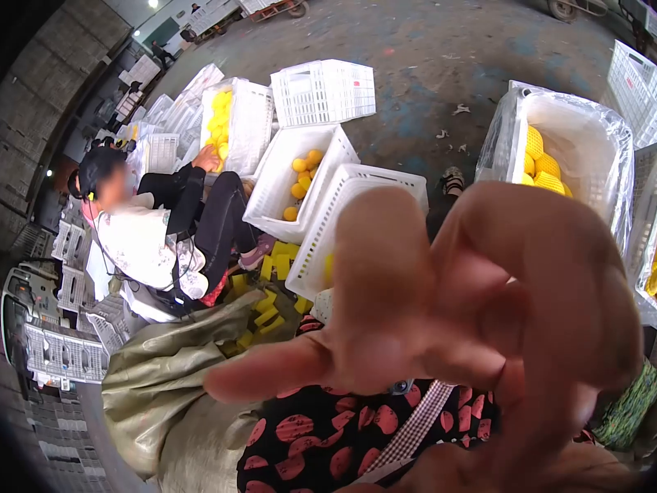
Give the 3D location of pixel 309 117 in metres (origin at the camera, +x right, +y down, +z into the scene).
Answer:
(-0.082, -0.501, 0.890)

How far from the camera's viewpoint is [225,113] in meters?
0.95

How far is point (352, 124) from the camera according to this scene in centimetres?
113.4

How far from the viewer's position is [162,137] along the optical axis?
4.453 ft

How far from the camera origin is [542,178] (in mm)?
420

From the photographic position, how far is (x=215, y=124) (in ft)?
3.32

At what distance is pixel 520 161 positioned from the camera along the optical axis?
387 mm

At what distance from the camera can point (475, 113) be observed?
91.6cm

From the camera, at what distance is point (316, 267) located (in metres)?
0.84

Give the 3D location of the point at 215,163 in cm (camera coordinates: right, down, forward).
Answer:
(-45.8, -32.7, 90.8)

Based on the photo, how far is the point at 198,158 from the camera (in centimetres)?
92.9
